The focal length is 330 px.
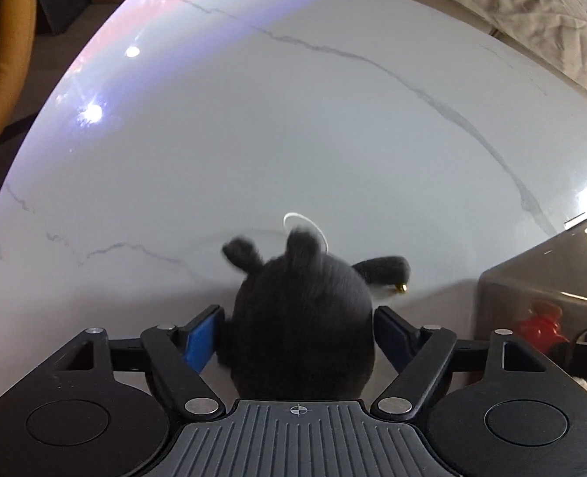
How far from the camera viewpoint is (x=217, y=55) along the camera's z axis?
263mm

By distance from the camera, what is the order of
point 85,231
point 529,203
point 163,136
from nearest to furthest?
1. point 85,231
2. point 163,136
3. point 529,203

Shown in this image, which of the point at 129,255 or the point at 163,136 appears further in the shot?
the point at 163,136

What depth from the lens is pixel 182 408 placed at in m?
0.061

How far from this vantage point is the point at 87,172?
0.700 feet

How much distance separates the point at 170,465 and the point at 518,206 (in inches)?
13.10

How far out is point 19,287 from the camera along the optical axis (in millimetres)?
179

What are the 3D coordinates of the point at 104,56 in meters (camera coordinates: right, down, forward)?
(-0.189, -0.180, 0.249)

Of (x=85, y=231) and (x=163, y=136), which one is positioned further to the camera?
(x=163, y=136)

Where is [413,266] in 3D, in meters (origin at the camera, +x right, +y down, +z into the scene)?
(0.087, 0.021, 0.228)

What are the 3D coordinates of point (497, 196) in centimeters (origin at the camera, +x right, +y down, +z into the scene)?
(19.0, -3.8, 26.1)

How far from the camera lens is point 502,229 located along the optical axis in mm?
251

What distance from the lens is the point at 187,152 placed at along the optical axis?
0.230 m

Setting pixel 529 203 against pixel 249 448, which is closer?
pixel 249 448

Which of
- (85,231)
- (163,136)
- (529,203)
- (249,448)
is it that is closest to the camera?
(249,448)

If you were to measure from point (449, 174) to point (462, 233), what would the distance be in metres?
0.054

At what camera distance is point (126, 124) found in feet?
0.754

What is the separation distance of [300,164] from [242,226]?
64 millimetres

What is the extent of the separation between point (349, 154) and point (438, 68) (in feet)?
0.582

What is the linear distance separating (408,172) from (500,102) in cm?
19.1

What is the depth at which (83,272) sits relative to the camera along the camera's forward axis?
0.193 meters

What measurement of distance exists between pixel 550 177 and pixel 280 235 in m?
0.318

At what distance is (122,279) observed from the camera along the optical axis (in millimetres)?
197
